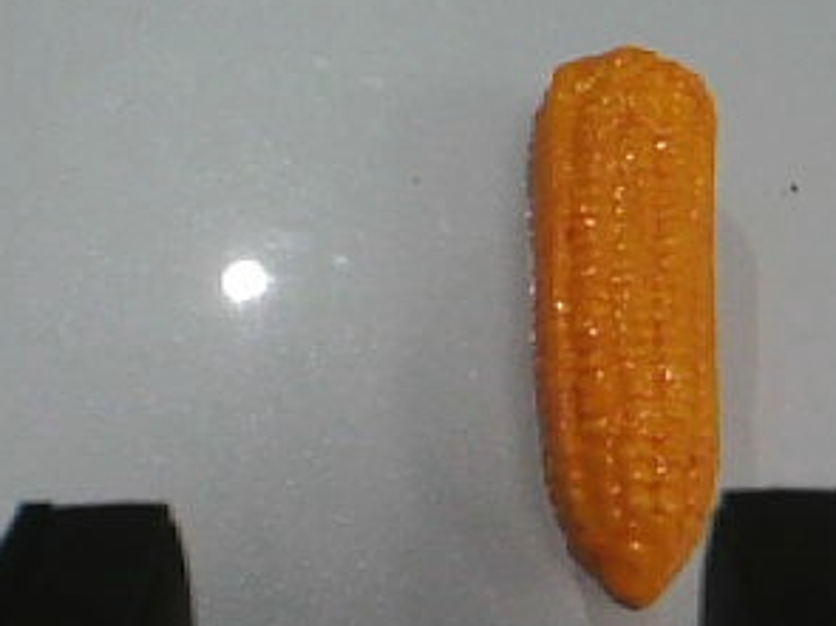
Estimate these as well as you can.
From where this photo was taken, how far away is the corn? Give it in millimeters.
~327 millimeters.

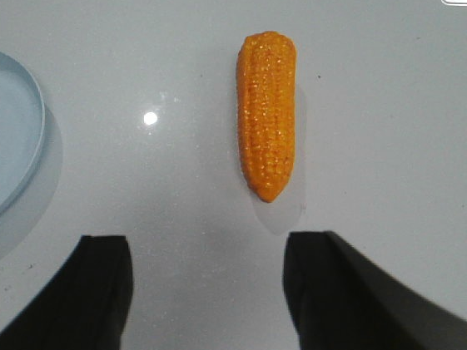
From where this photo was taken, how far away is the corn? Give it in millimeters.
~306 millimeters.

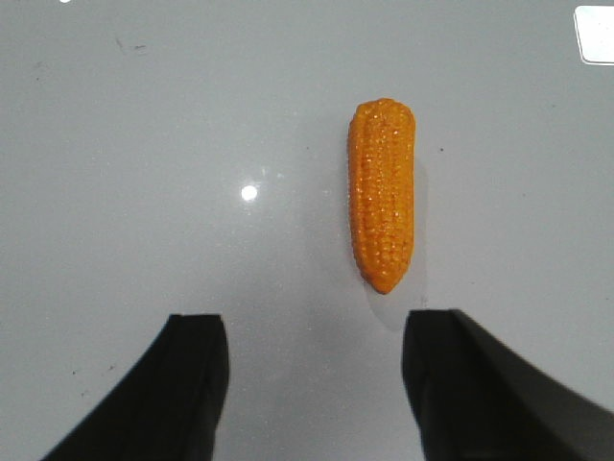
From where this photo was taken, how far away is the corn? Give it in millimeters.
~309 millimeters.

